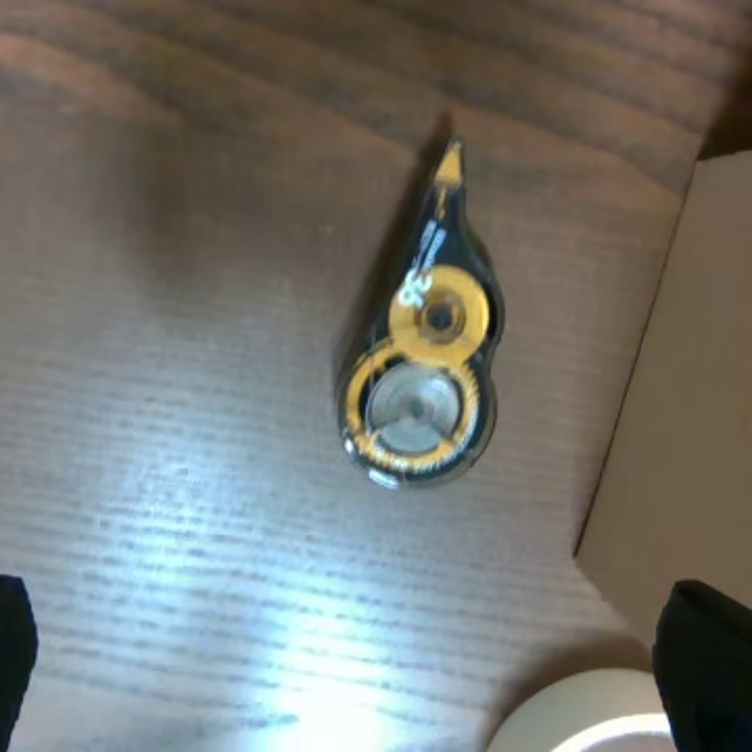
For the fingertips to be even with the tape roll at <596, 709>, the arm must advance 7.9 centimeters.
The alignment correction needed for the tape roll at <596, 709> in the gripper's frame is 8.4 centimeters right and 12.1 centimeters down.
